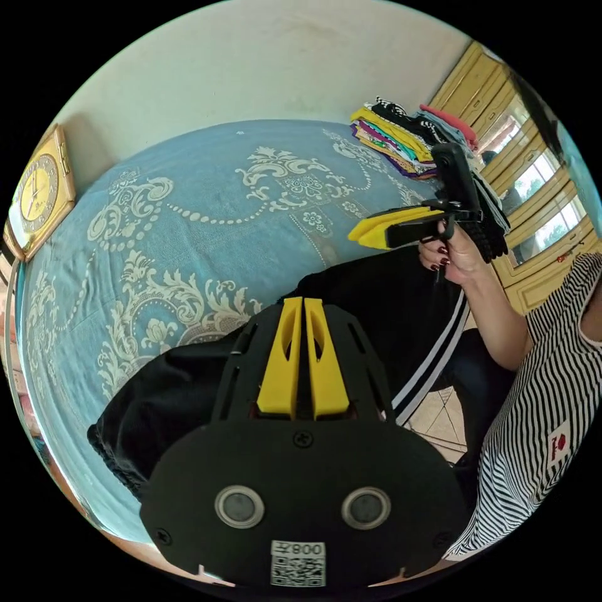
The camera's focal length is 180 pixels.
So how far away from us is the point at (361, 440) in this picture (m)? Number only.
0.046

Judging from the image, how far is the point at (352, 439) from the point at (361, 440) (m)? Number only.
0.003

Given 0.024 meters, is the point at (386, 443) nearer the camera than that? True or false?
false

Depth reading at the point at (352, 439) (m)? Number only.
0.046

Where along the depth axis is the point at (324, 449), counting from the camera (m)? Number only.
0.044

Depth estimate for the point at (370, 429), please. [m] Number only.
0.048

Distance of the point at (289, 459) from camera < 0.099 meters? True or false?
true

